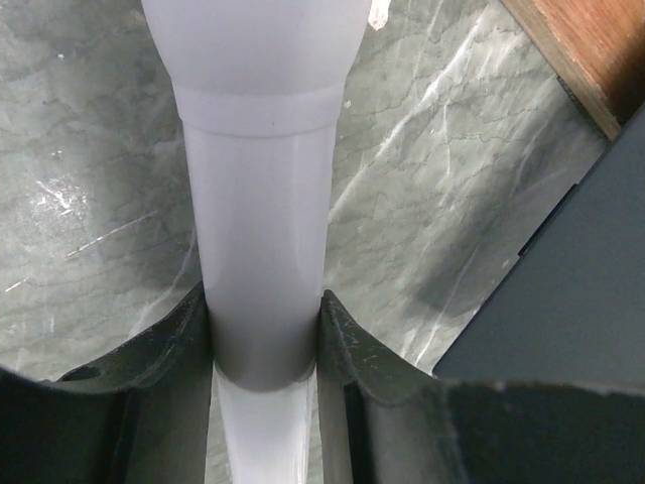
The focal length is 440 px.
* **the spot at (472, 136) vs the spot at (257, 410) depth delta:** 0.023 m
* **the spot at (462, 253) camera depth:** 0.193 m
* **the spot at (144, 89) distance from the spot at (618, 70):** 0.147 m
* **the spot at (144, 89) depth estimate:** 0.108 m
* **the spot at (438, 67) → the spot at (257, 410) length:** 0.122 m
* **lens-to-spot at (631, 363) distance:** 0.142 m
